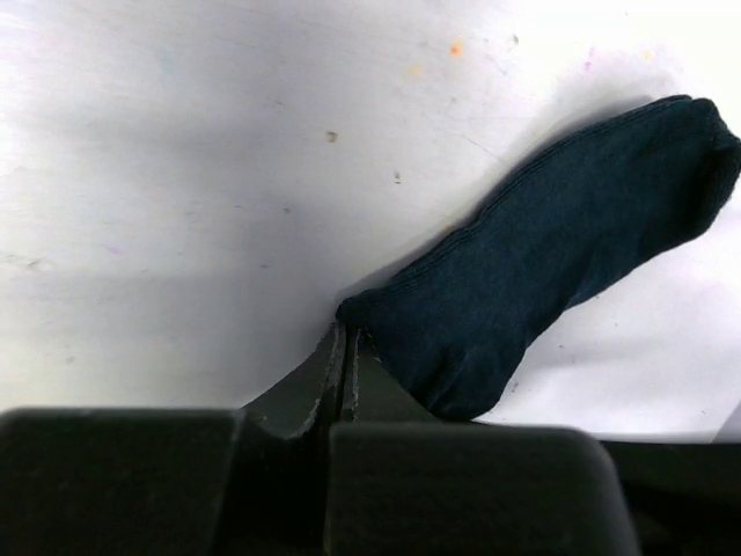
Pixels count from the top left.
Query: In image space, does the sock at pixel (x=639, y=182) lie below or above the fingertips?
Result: above
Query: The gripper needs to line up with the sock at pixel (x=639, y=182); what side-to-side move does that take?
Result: right 11.5 centimetres
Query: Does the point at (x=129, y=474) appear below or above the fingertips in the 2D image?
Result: below
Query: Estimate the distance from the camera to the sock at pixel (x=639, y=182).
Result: about 18.2 centimetres
